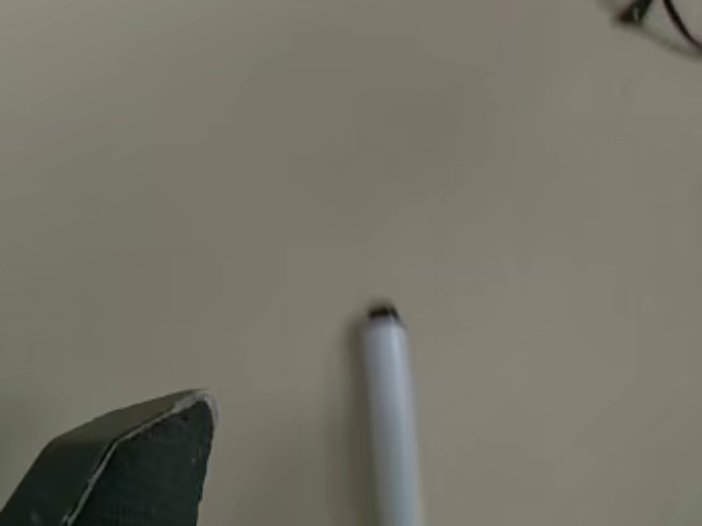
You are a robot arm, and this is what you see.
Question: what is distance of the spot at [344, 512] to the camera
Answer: 0.163 m

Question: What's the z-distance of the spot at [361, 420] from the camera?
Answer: 0.174 m

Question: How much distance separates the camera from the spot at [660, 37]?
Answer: 0.236 m

